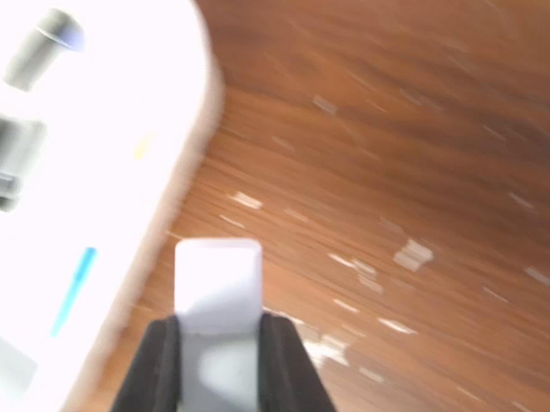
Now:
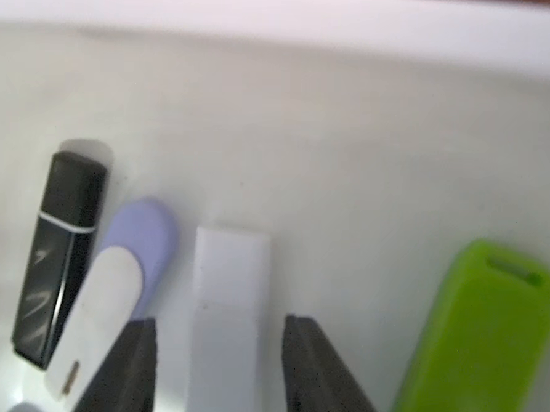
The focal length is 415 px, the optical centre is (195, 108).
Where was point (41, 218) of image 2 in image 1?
[30, 54]
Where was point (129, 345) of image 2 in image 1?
on the gripper
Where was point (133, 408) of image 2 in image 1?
on the gripper
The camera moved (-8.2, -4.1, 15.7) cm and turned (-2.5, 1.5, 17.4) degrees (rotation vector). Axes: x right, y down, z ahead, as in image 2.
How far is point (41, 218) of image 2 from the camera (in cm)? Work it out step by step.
Match in image 1: (30, 54)
Lens distortion: small, but non-square pixels can throw off triangulation
Estimated depth ≈ 12.5 cm
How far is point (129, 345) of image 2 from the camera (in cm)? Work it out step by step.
Match in image 1: it moves with the camera, so can't triangulate
Estimated depth ≈ 8.0 cm
